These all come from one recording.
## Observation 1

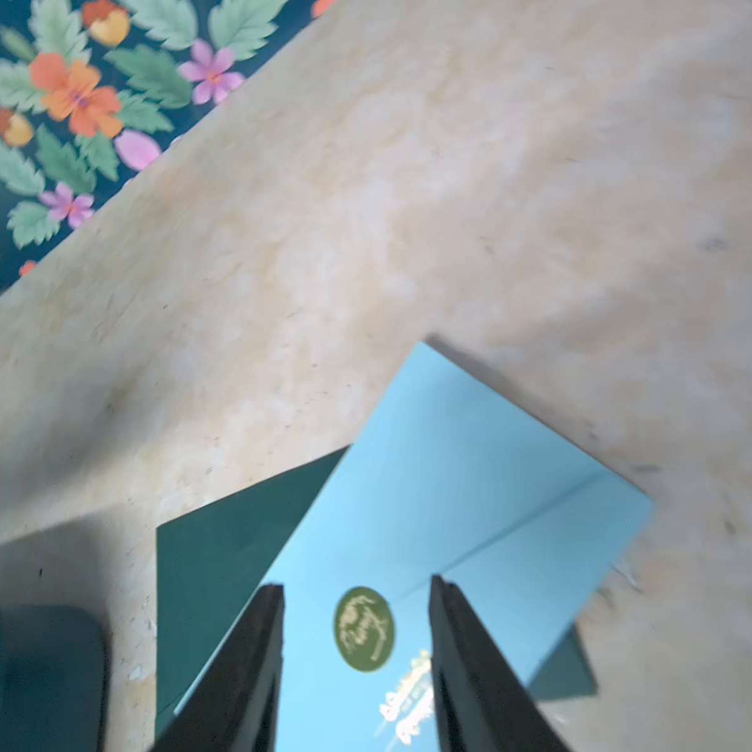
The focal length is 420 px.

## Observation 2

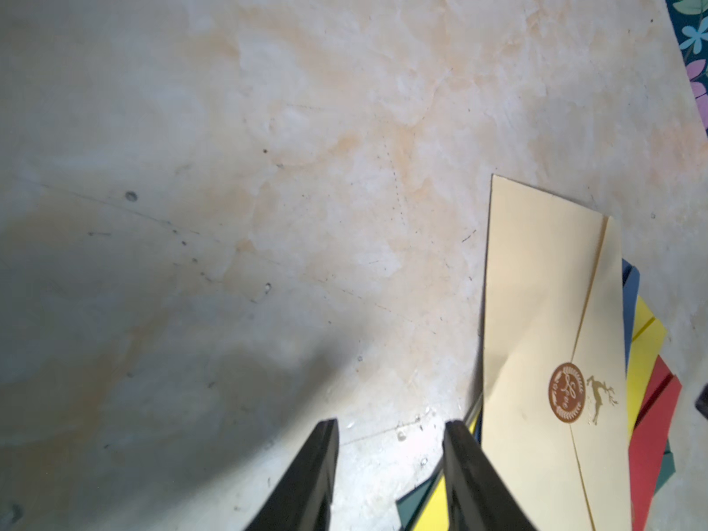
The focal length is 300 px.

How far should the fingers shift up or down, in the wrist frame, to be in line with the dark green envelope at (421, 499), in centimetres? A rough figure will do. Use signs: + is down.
+6
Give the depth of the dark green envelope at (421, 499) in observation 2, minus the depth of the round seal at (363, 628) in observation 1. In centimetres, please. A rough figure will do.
-4
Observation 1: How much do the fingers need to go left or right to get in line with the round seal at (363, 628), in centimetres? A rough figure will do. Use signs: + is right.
+1
